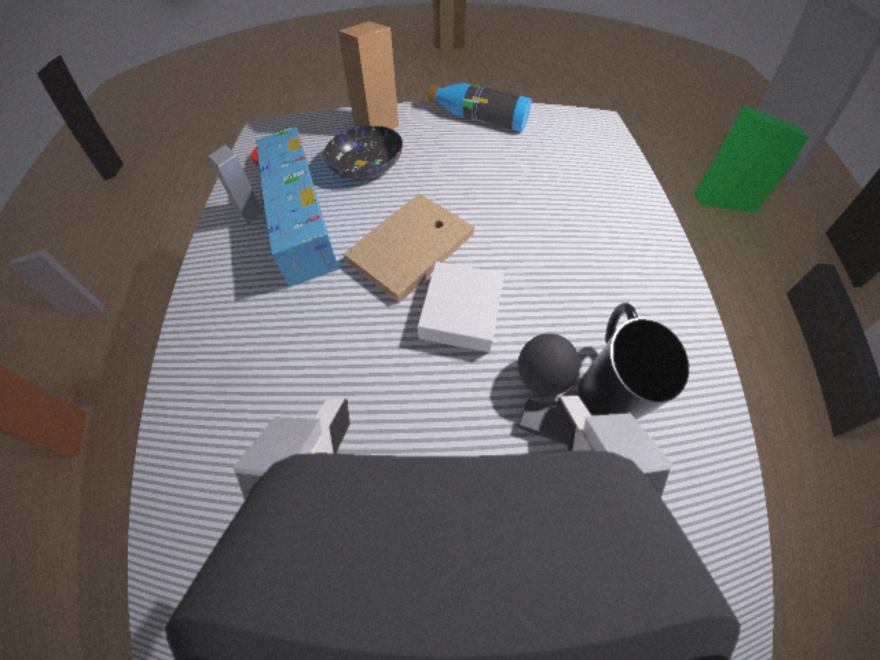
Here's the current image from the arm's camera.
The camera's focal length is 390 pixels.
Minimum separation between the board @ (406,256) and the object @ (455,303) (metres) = 0.006
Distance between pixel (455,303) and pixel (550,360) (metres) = 0.109
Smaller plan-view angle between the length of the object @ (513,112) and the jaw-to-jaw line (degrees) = 23
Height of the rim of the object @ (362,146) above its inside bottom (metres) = 0.026
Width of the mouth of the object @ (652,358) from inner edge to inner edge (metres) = 0.071
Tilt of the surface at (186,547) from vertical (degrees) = 90
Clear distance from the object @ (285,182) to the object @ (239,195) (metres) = 0.016
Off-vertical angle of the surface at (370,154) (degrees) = 90
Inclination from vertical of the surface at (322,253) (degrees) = 0
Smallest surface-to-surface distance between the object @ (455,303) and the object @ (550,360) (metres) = 0.027
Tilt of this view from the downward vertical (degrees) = 27
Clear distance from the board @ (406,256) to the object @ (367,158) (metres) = 0.060
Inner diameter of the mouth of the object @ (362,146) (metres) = 0.107
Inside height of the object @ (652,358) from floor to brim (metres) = 0.084
